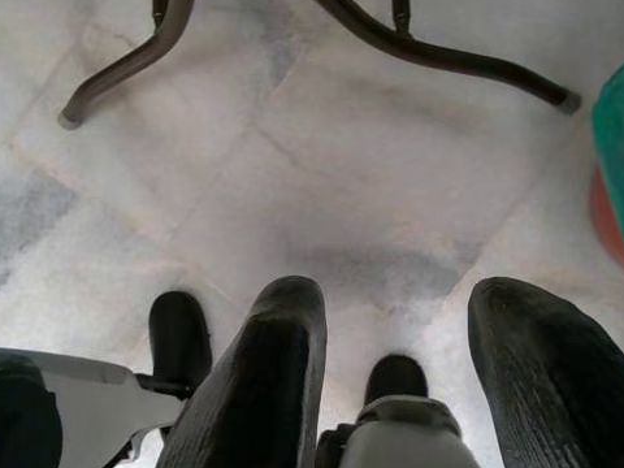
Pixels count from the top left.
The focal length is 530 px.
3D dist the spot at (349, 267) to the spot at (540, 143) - 0.274 m
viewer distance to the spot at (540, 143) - 0.633 m
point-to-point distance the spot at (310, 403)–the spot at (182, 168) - 0.652 m
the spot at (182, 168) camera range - 0.689 m
